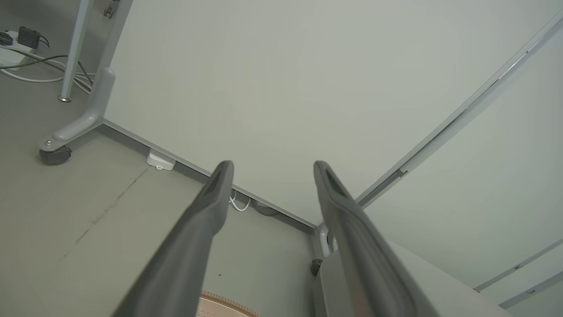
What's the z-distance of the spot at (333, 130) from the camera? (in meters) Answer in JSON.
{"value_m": 0.736}
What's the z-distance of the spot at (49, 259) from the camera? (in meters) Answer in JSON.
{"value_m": 0.416}
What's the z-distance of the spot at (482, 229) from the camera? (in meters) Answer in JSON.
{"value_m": 0.984}
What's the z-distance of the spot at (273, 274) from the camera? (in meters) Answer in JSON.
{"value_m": 0.732}
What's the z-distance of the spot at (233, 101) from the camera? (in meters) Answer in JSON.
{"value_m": 0.674}
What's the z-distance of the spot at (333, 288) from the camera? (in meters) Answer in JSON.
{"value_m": 0.623}
